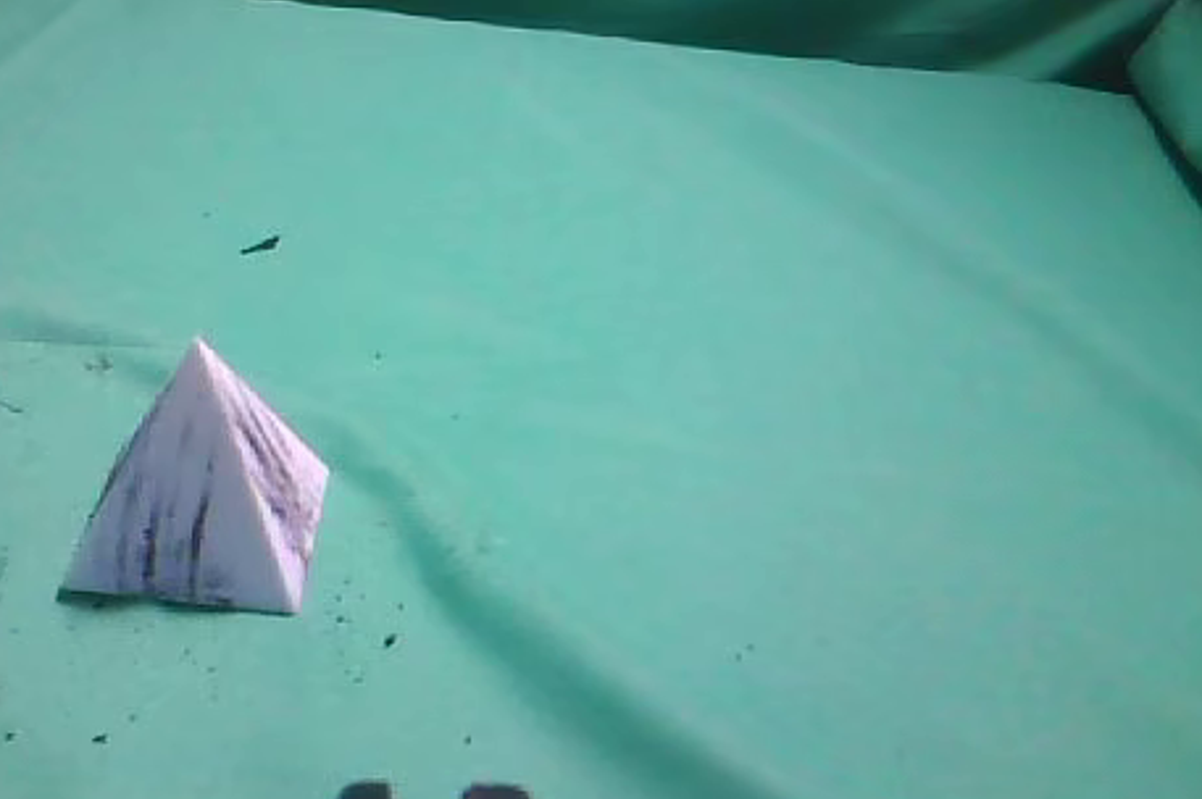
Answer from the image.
Does a 0.02 m opening suffice to grasp the pyramid near (209, 505) across its width? Reply YES or NO.
NO.
What's the z-distance of the pyramid near (209, 505) from the camera in metres? Leave out the unit.
0.316
